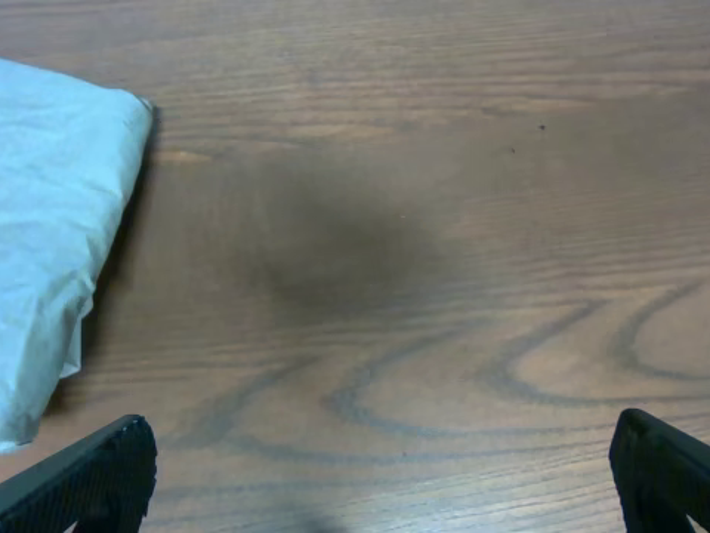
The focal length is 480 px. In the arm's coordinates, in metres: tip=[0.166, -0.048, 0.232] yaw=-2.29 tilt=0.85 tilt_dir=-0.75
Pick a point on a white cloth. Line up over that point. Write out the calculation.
White cloth: pixel (19, 138)
Spot straight below the gripper: (356, 457)
Offset right in the image ≈ -0.244 m
Offset up in the image ≈ 0.207 m
Image right, in the arm's axes = (cos(yaw), sin(yaw)) = (cos(-2.29), sin(-2.29)) = (-0.659, -0.752)
Image up, in the arm's axes = (-sin(yaw), cos(yaw)) = (0.752, -0.659)
Move = offset right × image right + offset up × image up = -0.244 × (-0.659, -0.752) + 0.207 × (0.752, -0.659) = (0.316, 0.047) m
New position = tip + move = (0.166, -0.048) + (0.316, 0.047) = (0.482, -0.001) m
Length of the move = √(0.316² + 0.047²) = 0.319 m
Already lined up (within 0.02 m)? 0.319 ≥ 0.02, so no
